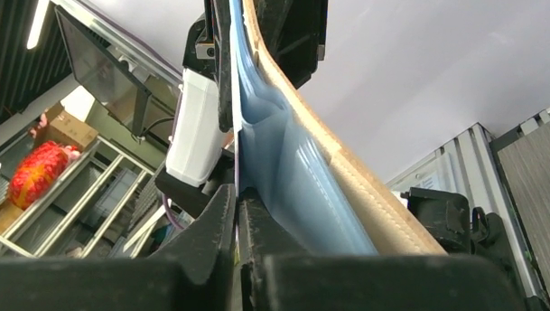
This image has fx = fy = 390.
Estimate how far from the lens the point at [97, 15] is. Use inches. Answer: 27.9 in
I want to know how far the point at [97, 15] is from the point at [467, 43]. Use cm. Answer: 64.6 cm
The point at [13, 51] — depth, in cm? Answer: 330.2 cm
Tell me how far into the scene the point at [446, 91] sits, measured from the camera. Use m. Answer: 0.682 m
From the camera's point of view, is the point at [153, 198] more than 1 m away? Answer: no
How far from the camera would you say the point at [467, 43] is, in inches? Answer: 24.6 in
